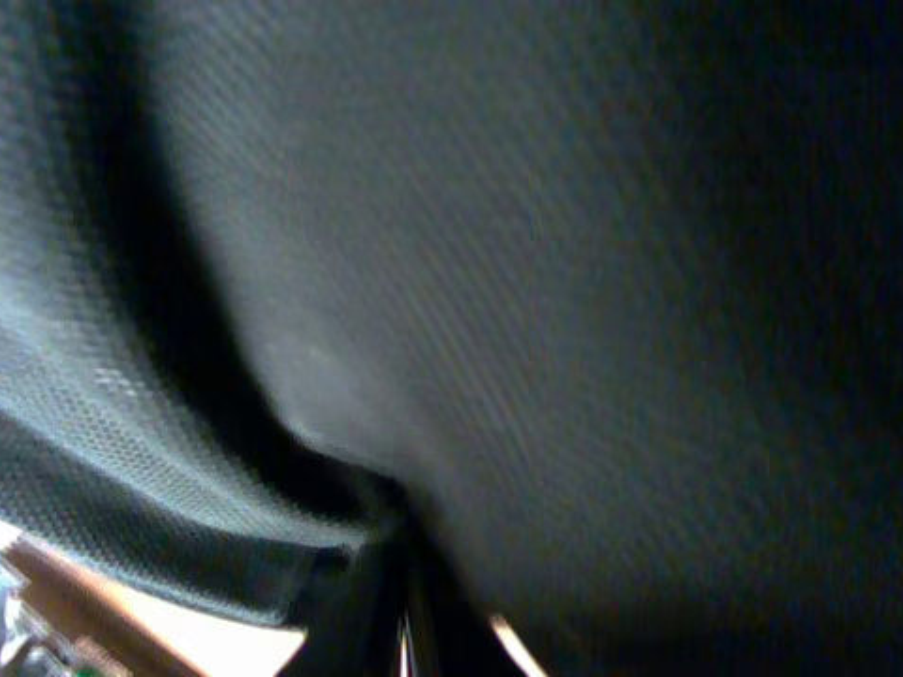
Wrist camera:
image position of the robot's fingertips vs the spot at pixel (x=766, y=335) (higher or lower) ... lower
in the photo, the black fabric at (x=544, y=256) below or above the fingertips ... above
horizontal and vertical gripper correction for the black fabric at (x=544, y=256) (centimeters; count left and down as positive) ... -1.4, -5.4
